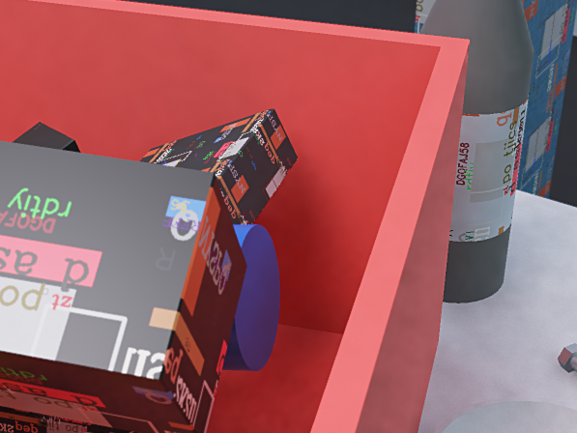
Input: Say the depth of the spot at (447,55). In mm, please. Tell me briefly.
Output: Somewhere near 551mm.
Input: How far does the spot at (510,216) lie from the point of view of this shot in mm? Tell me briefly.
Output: It's 675mm away.
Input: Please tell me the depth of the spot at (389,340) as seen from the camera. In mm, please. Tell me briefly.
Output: Depth: 399mm.
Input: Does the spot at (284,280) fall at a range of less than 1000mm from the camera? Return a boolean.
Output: true
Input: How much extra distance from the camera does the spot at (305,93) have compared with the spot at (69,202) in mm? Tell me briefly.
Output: 202mm, approximately.
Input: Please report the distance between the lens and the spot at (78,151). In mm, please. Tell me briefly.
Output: That's 569mm.
